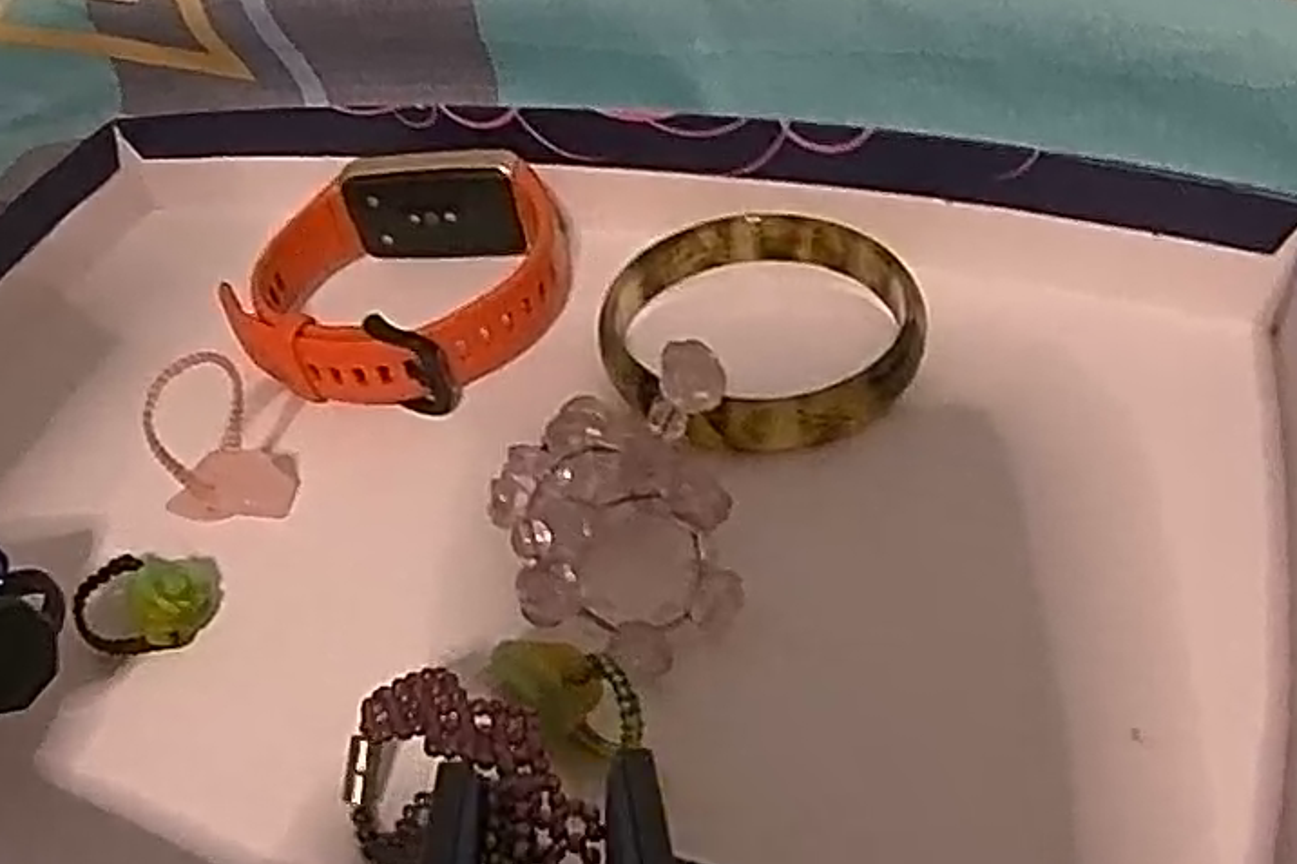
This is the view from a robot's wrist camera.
Question: How wide is the orange watch where the fingers would close on it? Report lengths in inches.
Answer: 2.7 in.

